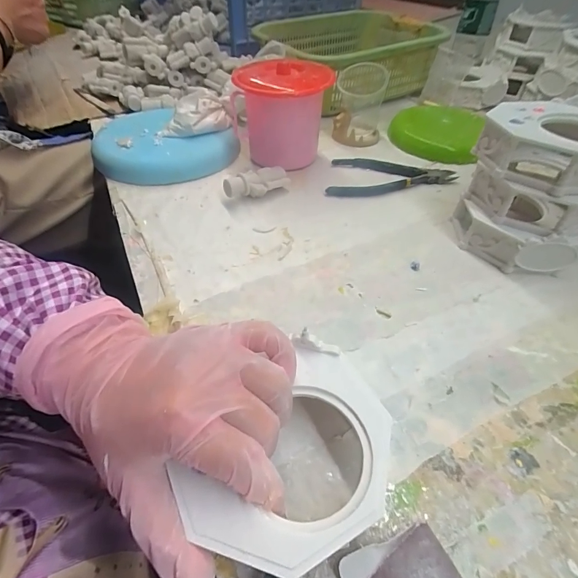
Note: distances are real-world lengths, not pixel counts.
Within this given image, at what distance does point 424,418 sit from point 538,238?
0.192 m

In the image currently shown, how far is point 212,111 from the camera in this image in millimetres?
445

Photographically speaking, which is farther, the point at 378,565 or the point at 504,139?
the point at 504,139

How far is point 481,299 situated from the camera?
300mm

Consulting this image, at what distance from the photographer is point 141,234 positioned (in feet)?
1.132

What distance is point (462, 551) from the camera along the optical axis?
182mm

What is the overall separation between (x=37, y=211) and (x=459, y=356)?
563 mm

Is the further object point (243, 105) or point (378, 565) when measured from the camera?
point (243, 105)

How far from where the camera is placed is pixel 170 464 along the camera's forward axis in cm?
17.2

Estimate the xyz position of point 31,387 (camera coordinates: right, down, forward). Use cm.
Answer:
(-14.1, 5.4, 19.1)

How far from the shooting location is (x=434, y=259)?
33.6 cm

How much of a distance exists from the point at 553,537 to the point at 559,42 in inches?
28.53

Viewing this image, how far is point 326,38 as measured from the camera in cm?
66.2

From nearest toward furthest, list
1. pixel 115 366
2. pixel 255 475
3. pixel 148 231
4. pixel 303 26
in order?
pixel 255 475 → pixel 115 366 → pixel 148 231 → pixel 303 26

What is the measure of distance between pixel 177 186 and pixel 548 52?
0.650m

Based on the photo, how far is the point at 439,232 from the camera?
14.41 inches

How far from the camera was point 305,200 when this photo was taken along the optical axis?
398 mm

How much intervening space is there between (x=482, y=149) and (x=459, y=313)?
0.156m

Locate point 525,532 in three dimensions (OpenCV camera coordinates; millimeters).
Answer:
(128, 132, 189)

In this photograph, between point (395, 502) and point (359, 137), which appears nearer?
point (395, 502)

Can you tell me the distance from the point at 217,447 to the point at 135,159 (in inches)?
14.52

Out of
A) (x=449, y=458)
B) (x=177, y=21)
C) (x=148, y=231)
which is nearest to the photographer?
(x=449, y=458)

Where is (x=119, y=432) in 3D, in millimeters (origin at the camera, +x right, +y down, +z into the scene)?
(-78, 66, 160)
